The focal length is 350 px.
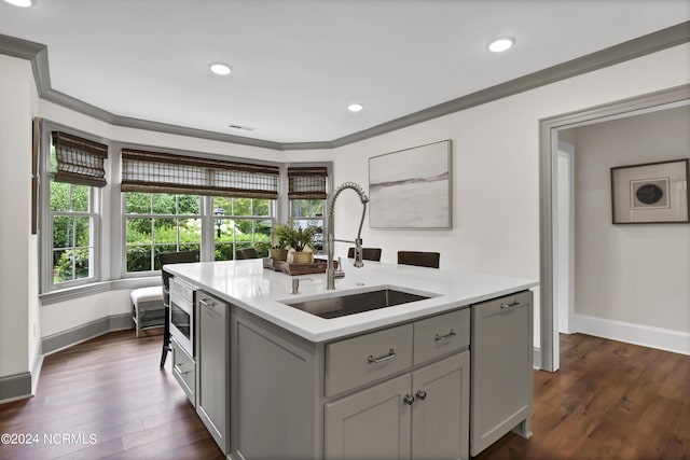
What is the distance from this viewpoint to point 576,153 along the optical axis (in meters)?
4.02

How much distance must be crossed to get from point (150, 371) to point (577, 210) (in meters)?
4.61

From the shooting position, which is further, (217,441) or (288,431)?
(217,441)

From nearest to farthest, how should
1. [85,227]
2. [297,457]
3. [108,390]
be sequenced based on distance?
[297,457] < [108,390] < [85,227]

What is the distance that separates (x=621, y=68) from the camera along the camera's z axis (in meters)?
2.54

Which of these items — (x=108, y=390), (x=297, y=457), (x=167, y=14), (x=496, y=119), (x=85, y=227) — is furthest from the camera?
(x=85, y=227)

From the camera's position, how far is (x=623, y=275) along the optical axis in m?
3.70

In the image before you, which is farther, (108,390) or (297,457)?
(108,390)

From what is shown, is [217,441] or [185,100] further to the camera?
[185,100]

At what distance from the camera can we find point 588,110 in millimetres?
2707

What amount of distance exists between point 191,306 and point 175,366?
719 millimetres

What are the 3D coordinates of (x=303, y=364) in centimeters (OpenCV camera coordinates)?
(-14, 45, 118)

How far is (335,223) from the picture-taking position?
551 centimetres

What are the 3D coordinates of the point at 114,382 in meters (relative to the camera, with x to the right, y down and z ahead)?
(-1.77, 1.18, 2.71)

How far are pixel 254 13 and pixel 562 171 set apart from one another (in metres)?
3.52

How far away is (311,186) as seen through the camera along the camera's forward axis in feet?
17.9

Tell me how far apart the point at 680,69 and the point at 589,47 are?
22.0 inches

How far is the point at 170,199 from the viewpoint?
4.64m

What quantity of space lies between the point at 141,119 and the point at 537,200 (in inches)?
172

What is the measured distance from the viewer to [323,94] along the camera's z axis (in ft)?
11.3

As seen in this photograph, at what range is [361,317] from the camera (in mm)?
1257

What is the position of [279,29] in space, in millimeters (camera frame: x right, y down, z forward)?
(-428, -1316, 2320)

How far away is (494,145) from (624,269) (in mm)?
1976
